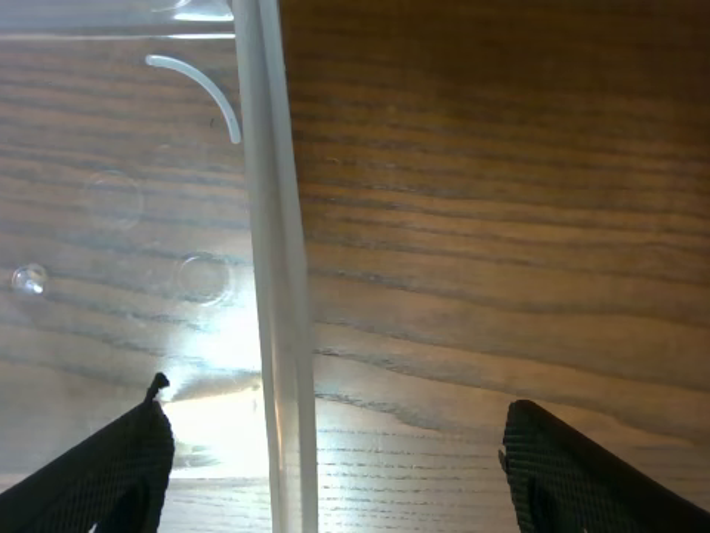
What's the distance from my viewpoint to the spot at (548, 348)?
Options: 18 centimeters | 75 centimeters | 153 centimeters | 37 centimeters
-> 18 centimeters
How far does the camera sit from the spot at (259, 409)?
Options: 11 centimeters | 18 centimeters
-> 18 centimeters
Depth to the spot at (278, 264), please.
Options: 17 centimeters | 36 centimeters
-> 17 centimeters
What distance separates the spot at (358, 88) from the camera?
Options: 16 centimeters | 31 centimeters | 8 centimeters
-> 16 centimeters
